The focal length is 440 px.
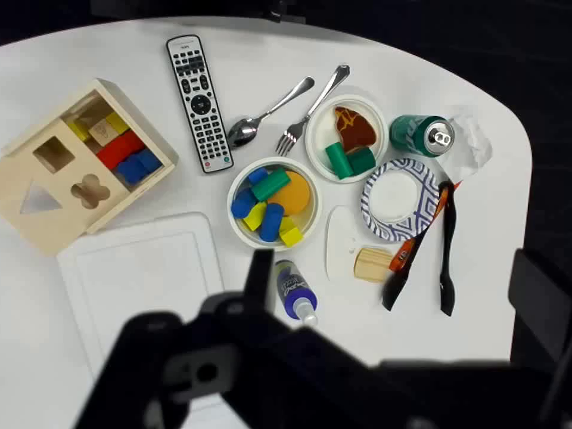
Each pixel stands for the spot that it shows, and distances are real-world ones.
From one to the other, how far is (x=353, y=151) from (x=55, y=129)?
0.446 meters

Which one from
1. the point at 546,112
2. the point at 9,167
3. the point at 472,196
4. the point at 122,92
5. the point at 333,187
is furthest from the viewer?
the point at 546,112

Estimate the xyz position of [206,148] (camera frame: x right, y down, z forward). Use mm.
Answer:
(-125, -104, 699)

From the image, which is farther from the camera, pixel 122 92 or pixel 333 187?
pixel 333 187

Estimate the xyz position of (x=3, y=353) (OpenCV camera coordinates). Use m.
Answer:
(-0.453, 0.223, 0.729)

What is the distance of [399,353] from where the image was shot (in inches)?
34.90

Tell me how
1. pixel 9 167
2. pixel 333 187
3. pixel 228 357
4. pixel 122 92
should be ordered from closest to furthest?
1. pixel 228 357
2. pixel 9 167
3. pixel 122 92
4. pixel 333 187

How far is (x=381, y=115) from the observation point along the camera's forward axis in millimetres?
753

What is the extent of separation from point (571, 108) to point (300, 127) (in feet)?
5.279

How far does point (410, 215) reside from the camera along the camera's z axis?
807 mm

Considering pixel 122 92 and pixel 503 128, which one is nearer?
pixel 122 92

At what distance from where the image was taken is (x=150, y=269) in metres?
0.634

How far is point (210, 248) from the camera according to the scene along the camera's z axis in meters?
0.639

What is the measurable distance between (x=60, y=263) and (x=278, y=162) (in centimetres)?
34.2

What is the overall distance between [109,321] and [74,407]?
24.6 centimetres

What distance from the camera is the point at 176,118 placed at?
0.699 meters

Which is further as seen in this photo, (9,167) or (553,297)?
(9,167)

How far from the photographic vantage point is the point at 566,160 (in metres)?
1.844

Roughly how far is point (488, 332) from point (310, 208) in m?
0.512

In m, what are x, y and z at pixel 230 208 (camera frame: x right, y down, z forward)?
(-0.085, -0.010, 0.686)

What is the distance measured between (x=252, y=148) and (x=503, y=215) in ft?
1.714

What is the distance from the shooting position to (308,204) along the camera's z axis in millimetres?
731

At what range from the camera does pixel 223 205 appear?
74.5 cm
